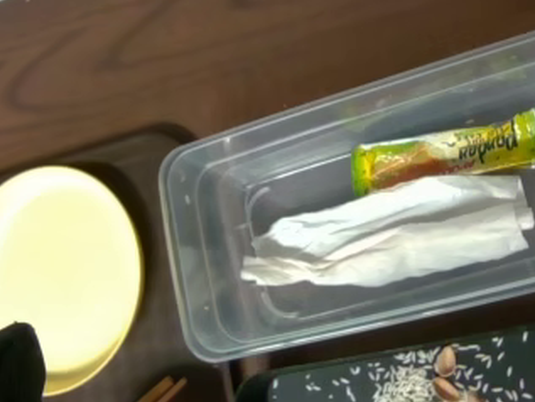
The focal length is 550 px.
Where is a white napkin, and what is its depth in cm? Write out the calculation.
Position in the image: (439, 223)
Endpoints: (243, 268), (525, 203)
Apparent size = √((525 − 243)² + (268 − 203)²) = 289 px
Real size ≈ 19.4 cm
Depth = focal length × real size ÷ apparent size = 550 × 19.4 ÷ 289 = 36.9 cm
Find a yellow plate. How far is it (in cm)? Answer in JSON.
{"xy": [49, 257], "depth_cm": 47.2}
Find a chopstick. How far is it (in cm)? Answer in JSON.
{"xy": [166, 389], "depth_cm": 42.2}
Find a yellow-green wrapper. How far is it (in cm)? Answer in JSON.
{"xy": [507, 144], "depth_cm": 36.4}
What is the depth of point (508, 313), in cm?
36.8
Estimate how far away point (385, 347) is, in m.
0.388
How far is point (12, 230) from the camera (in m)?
0.487
